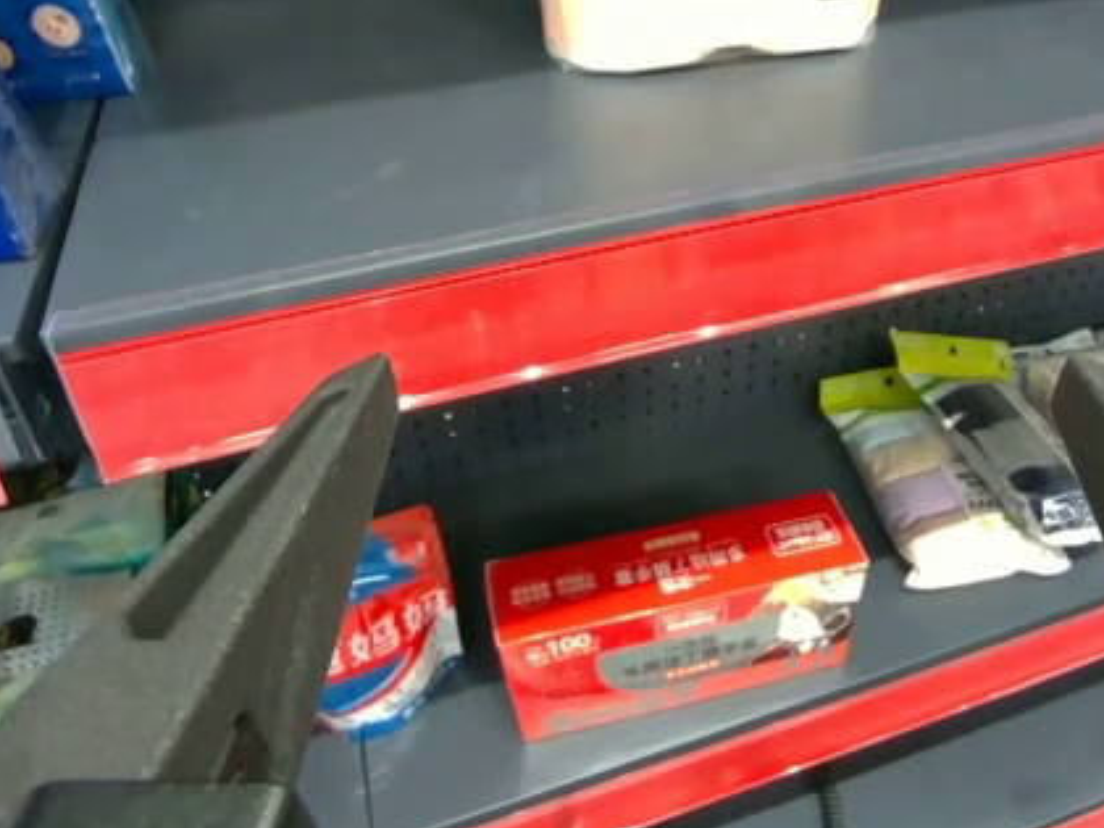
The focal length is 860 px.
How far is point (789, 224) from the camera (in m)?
0.294
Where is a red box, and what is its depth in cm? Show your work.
Pixel: (663, 616)
Opposite edges: (501, 653), (864, 577)
Apparent span = sqrt((864 - 501)^2 + (653 - 577)^2) = 371 px
Actual span: about 23.0 cm
Distance = focal length * actual span / apparent span = 860 * 23.0 / 371 = 53.3 cm
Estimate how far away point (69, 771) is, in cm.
6.6
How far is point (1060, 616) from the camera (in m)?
0.645
